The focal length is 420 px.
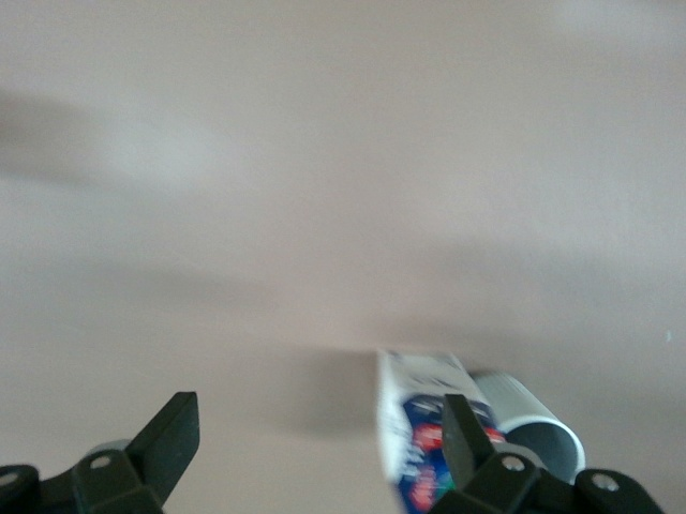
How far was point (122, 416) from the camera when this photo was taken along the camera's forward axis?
42.0 centimetres

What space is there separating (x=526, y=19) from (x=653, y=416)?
40.7 cm

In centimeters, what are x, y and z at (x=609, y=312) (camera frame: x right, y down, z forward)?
(25.9, 5.0, 40.5)

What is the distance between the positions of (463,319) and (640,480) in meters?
0.26

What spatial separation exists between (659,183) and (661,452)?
0.898 ft

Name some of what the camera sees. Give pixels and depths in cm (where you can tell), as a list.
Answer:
- milk (418,450): 27.7 cm
- cup (533,421)

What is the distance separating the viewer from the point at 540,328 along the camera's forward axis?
407 millimetres

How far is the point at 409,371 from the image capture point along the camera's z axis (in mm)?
366

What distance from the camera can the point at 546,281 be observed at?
1.317 ft

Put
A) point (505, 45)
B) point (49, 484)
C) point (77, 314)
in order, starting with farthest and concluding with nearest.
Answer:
point (77, 314) → point (505, 45) → point (49, 484)

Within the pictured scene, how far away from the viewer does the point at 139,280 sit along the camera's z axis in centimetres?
40.3

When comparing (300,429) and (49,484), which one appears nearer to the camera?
(49,484)

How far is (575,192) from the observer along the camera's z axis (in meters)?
0.39

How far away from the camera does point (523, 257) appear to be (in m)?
0.40

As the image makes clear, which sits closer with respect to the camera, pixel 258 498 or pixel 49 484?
pixel 49 484

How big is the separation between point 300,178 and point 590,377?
1.142 feet

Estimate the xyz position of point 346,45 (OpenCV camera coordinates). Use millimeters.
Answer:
(0, -197, 376)

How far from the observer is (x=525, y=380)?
16.29 inches
